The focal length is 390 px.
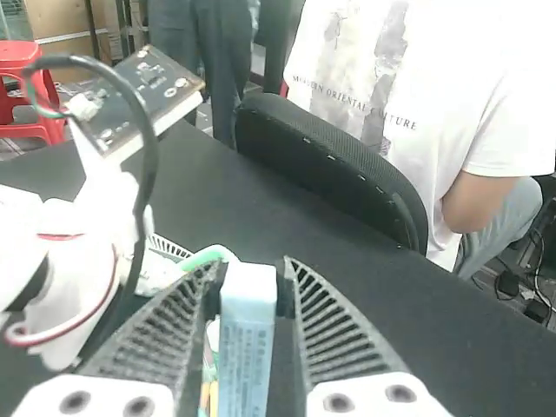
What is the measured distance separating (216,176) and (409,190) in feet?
0.926

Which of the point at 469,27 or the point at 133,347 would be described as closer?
the point at 133,347

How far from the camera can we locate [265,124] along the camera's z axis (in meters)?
0.581

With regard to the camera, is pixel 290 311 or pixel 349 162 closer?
pixel 290 311

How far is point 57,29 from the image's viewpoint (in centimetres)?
236.6

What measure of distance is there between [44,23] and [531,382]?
2.786 m

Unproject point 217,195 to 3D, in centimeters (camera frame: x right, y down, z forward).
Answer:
(-8.1, -1.0, 57.4)

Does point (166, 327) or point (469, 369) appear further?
point (469, 369)

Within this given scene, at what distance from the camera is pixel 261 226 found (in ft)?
1.749

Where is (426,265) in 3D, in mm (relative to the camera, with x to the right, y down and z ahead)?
(194, 80, 503)

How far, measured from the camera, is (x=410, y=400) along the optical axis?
0.075 m

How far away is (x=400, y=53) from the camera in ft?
1.619

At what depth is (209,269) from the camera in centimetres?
12.6

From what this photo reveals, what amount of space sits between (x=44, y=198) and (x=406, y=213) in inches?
18.94

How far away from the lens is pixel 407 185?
50.7 cm

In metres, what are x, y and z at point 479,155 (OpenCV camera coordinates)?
(0.256, -0.059, 0.491)

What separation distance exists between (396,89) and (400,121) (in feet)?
0.131

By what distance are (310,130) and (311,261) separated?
177 mm

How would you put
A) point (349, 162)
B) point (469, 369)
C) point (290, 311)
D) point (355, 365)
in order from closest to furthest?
point (355, 365), point (290, 311), point (469, 369), point (349, 162)

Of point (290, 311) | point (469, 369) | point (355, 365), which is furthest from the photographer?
point (469, 369)

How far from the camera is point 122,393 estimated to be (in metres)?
0.072

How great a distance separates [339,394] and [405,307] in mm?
408

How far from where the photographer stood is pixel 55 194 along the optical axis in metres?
0.547
